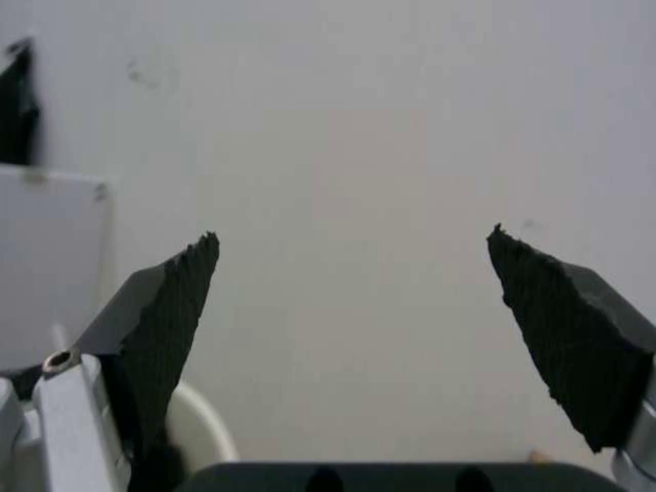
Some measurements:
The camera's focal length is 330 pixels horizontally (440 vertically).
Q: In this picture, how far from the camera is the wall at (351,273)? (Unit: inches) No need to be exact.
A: Approximately 26 inches.
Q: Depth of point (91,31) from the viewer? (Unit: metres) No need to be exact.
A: It's roughly 0.98 metres from the lens.
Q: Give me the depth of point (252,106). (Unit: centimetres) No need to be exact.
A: It's about 74 centimetres away.
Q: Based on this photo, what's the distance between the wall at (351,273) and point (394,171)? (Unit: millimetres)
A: About 167 millimetres, straight-line.
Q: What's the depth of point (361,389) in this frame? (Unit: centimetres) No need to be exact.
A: Looks like 65 centimetres.
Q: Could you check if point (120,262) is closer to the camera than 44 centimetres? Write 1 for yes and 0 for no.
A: 0
